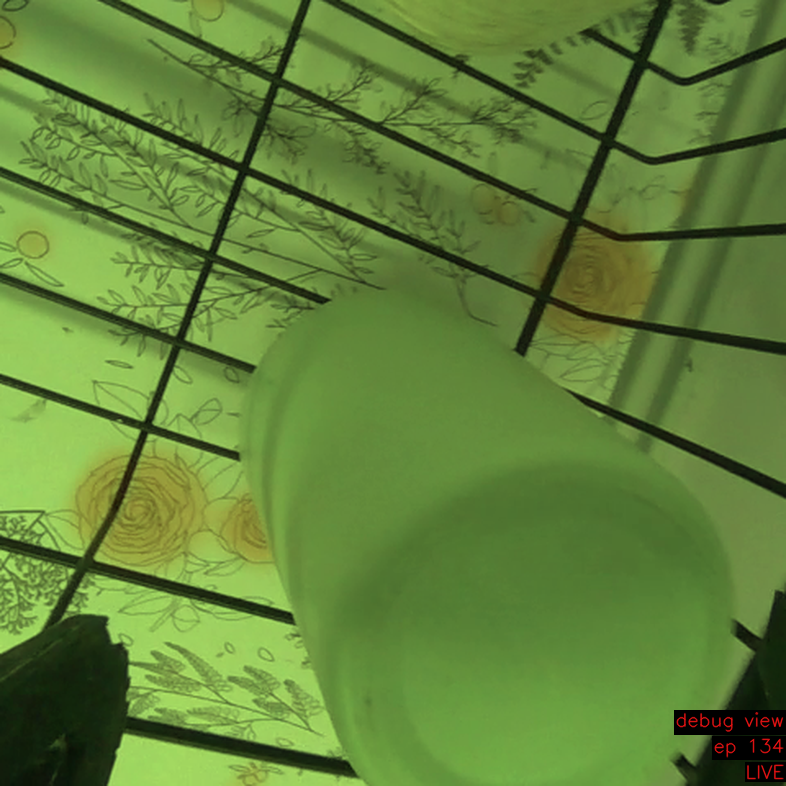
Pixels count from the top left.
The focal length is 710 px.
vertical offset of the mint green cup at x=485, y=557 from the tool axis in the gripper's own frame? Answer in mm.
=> up 12
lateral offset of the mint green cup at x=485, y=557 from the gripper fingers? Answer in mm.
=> right 3
